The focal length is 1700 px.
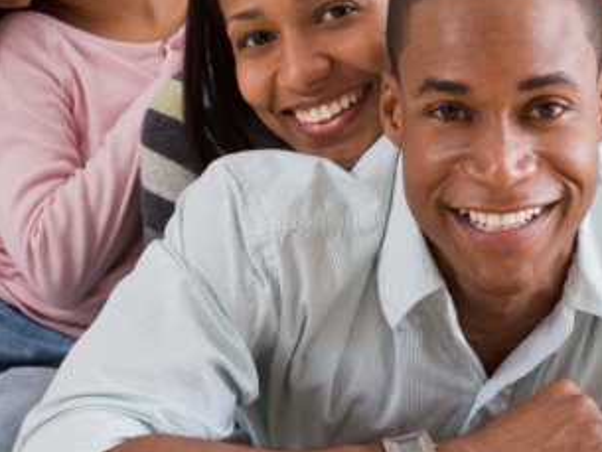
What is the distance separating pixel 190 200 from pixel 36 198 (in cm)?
45

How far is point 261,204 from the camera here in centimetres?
150

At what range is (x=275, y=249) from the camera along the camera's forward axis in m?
1.48

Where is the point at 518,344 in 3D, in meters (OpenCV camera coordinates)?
(0.19, 0.11, 1.52)

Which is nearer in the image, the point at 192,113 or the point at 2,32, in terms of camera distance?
the point at 192,113

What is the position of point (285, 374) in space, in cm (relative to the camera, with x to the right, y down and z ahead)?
(-1, 13, 156)

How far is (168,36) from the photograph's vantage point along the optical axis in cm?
217

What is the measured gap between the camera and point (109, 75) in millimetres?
2056

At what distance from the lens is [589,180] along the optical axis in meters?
1.37

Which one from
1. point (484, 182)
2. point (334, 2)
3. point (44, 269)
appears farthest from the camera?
point (44, 269)

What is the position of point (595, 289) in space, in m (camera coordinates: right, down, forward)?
(0.25, 0.05, 1.44)

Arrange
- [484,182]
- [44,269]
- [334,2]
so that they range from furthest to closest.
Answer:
[44,269], [334,2], [484,182]

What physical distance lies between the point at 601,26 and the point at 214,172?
1.22 ft

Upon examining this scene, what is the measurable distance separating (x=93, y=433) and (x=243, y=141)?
499 mm

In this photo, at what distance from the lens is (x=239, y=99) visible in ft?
5.88

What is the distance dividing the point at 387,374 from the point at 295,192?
18 centimetres

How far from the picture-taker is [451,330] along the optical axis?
4.83ft

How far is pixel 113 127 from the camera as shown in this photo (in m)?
2.01

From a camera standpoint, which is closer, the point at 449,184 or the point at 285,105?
the point at 449,184

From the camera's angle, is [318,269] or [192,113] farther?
[192,113]

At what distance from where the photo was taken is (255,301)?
148 centimetres

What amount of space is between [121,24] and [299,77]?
2.00ft

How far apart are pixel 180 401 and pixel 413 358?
8.4 inches
